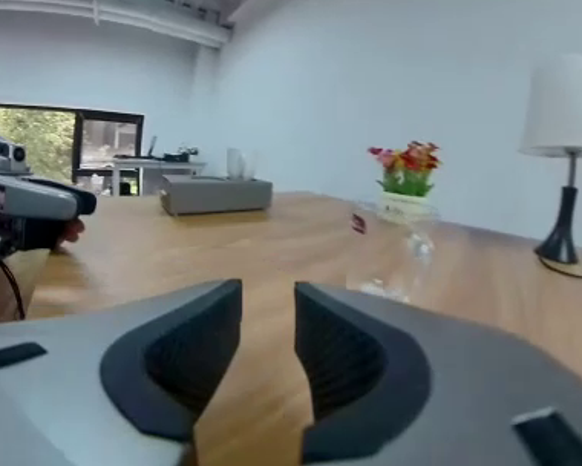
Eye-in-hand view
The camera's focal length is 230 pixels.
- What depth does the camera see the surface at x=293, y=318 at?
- ~201 mm
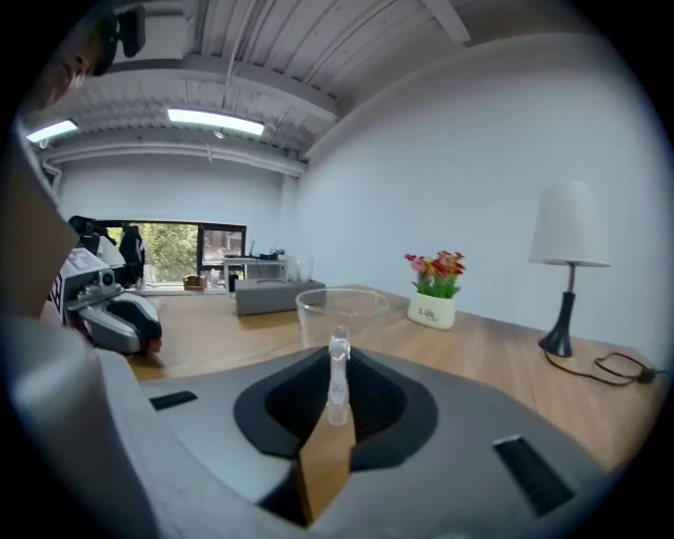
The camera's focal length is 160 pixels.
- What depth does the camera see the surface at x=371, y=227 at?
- ~1409 mm
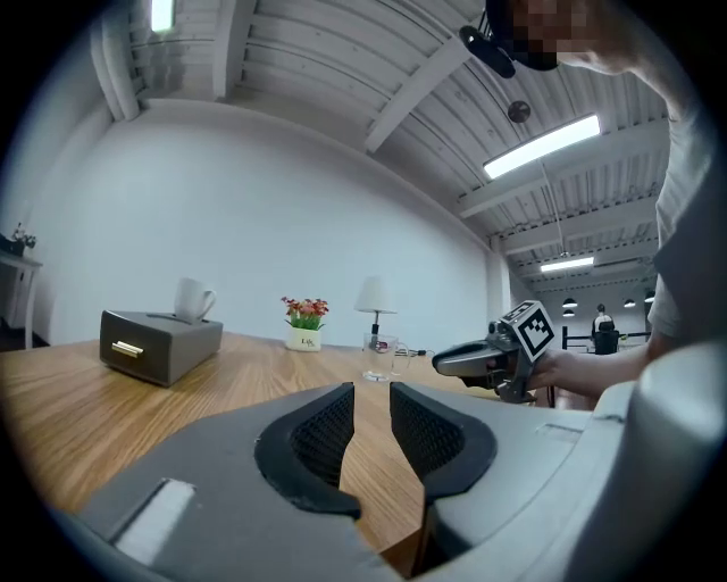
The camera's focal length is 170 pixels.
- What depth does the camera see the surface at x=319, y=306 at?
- ~627 mm
